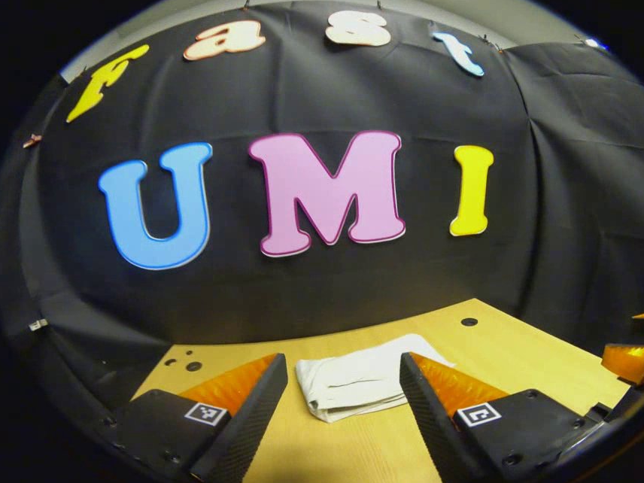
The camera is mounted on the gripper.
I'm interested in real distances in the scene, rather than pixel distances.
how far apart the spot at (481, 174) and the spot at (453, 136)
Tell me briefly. They're about 155 mm apart.
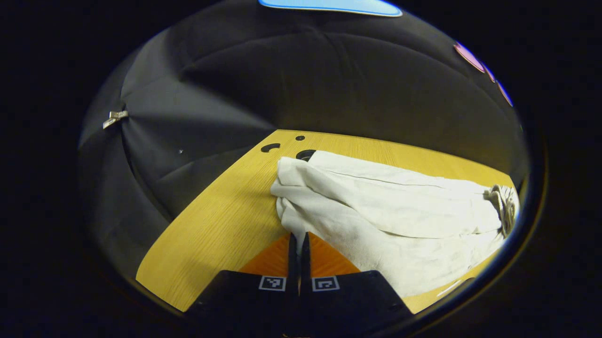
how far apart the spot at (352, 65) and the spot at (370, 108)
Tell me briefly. They're about 110 mm apart.
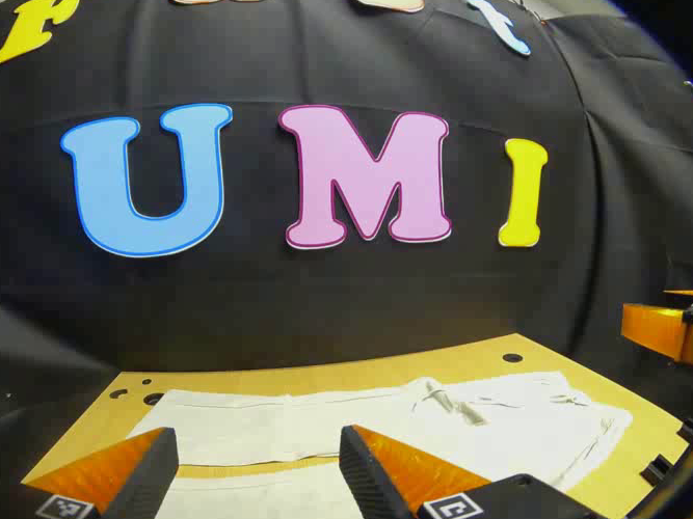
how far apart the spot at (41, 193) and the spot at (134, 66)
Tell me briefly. They're about 365 mm apart.
